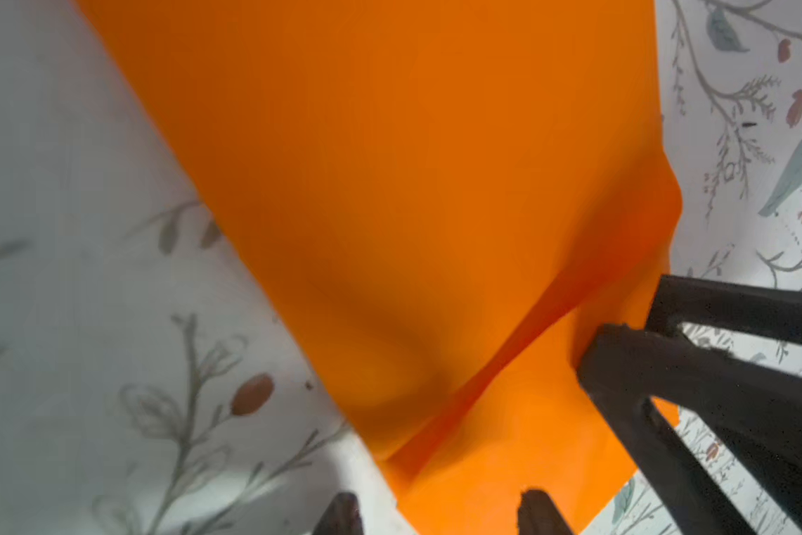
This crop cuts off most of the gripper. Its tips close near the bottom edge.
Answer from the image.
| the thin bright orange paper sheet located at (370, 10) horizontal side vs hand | left |
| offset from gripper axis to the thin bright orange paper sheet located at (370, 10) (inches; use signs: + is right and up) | [-0.4, 3.4] |
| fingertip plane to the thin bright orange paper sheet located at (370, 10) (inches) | 0.6 |
